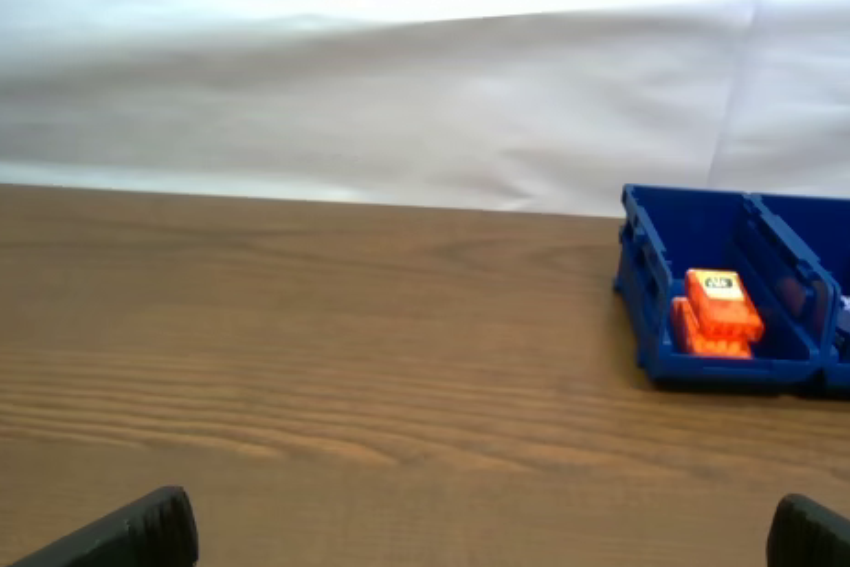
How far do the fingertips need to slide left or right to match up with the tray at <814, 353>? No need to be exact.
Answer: The horizontal offset in the image from the tool tip to the tray at <814, 353> is 8 inches to the right.
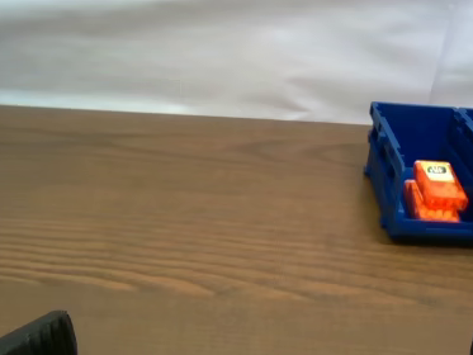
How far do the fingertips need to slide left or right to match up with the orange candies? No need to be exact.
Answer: The horizontal offset in the image from the tool tip to the orange candies is 6 inches to the right.
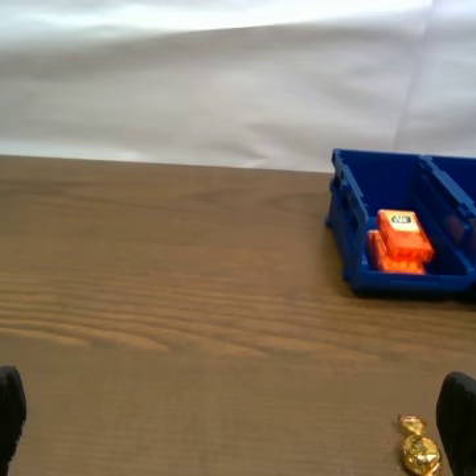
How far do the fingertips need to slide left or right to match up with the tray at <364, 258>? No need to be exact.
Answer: The horizontal offset in the image from the tool tip to the tray at <364, 258> is 4 inches to the right.
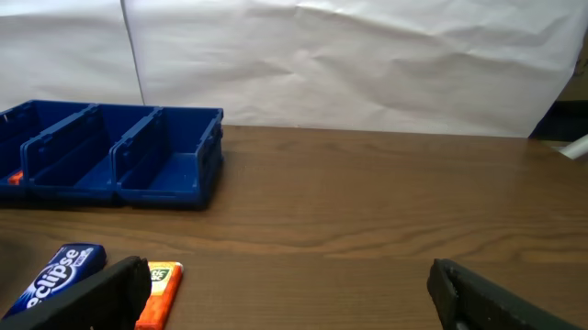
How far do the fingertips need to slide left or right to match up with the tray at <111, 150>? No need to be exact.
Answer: The horizontal offset in the image from the tool tip to the tray at <111, 150> is 8 inches to the left.
